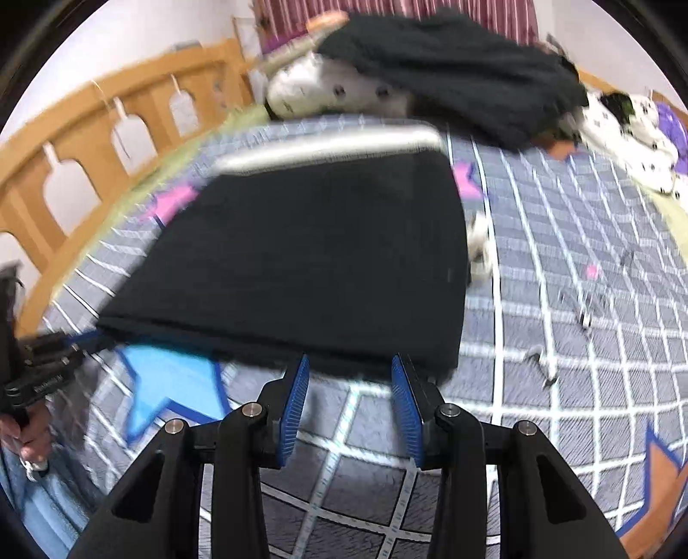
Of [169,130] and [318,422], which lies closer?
[318,422]

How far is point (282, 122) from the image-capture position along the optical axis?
2.079 feet

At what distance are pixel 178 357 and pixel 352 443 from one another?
147 mm

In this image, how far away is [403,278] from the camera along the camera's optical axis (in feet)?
0.501

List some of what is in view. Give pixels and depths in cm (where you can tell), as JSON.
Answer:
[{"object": "wooden rail", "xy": [86, 142]}, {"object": "black garment", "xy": [452, 64]}, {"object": "pants", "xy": [301, 258], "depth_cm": 17.5}]

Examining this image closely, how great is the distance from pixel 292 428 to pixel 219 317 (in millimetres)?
105

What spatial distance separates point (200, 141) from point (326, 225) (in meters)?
0.851

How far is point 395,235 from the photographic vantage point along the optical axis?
0.167 m

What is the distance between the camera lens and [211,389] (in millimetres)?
155

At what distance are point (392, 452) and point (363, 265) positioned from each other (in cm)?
10.9

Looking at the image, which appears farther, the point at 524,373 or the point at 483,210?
the point at 483,210

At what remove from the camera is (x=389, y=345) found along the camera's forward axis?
138mm

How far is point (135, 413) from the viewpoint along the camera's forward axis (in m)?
0.141

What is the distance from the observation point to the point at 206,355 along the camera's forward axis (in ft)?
0.571

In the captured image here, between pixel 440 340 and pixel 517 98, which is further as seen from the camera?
pixel 517 98

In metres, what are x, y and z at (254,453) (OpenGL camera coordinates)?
(-0.026, -0.045, -0.061)

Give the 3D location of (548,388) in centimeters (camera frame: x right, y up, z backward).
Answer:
(12.6, -6.1, -12.6)

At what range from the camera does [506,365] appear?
143 millimetres
